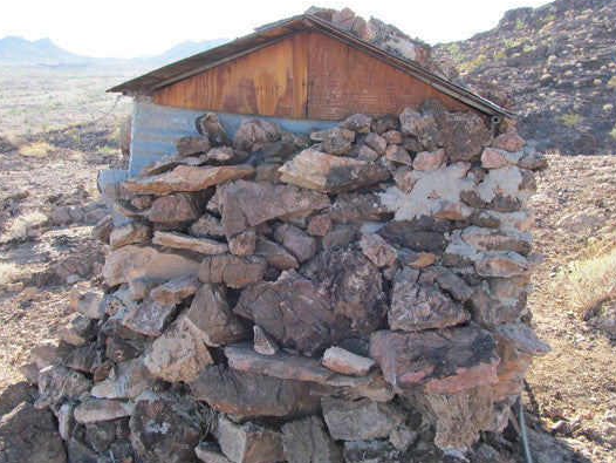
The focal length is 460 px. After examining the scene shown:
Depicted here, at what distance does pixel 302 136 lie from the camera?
402 centimetres

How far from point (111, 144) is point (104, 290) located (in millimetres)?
16569

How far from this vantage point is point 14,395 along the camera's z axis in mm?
4189

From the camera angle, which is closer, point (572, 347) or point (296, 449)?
point (296, 449)

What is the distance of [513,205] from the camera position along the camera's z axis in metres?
3.58

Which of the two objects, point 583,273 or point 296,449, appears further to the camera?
point 583,273

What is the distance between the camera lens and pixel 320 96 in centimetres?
401

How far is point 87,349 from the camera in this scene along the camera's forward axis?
13.4 ft

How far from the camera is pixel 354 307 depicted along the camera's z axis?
335cm

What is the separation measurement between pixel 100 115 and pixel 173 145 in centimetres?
3131

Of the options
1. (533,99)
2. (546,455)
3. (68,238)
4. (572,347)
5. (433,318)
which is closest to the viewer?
(433,318)

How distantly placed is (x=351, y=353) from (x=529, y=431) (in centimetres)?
218

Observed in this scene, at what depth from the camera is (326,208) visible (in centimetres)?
368

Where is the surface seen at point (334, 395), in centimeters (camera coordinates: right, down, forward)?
(19, 118, 336)

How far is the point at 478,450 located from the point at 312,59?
3.36m

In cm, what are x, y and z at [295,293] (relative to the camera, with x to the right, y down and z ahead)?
(-9, 46, 344)

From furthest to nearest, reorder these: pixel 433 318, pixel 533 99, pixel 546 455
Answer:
pixel 533 99
pixel 546 455
pixel 433 318

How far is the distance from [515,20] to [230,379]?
29857 millimetres

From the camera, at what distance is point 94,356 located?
4026 mm

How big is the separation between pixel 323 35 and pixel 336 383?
277cm

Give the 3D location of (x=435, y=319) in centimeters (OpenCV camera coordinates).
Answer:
(89, 61, 323)

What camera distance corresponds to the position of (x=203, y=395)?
342cm

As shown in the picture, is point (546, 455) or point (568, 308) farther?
point (568, 308)
